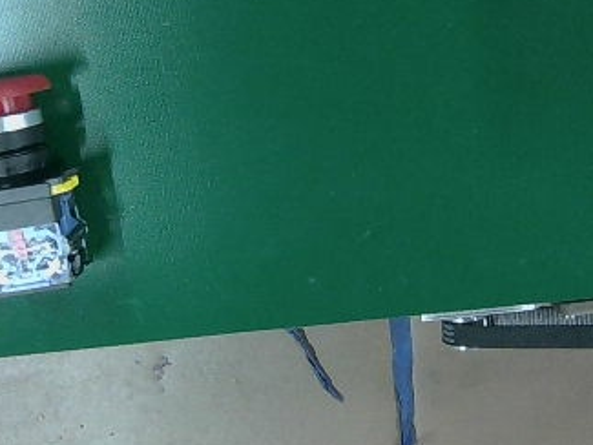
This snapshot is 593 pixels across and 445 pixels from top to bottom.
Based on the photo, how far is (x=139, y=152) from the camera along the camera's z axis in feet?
1.08

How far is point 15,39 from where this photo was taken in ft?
1.05

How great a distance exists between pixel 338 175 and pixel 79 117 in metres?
0.10

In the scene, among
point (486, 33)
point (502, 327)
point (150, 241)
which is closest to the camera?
point (486, 33)

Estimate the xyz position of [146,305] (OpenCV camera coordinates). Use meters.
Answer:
(-0.060, 0.033, 0.340)

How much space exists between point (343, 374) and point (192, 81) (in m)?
0.17

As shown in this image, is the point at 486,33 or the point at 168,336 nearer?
the point at 486,33

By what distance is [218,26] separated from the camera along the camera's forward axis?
0.32 m

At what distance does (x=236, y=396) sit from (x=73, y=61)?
0.609 feet

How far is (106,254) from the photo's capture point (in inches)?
13.26

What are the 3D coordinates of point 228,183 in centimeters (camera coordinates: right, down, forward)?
(-2.6, -1.5, 32.9)

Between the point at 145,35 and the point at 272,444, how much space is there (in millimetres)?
214

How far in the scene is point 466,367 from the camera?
41.4 cm

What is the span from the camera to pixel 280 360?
0.41 metres

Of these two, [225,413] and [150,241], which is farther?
[225,413]

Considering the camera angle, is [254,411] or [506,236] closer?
[506,236]

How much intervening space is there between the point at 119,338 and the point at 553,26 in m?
0.21

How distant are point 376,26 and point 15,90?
136 mm

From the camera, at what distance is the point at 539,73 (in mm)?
317

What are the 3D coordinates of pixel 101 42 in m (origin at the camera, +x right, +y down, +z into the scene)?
(-0.074, -0.068, 0.320)

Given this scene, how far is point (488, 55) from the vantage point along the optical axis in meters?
0.32

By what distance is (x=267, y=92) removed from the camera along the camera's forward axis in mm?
322

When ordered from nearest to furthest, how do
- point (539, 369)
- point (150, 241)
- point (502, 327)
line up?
point (150, 241) → point (502, 327) → point (539, 369)
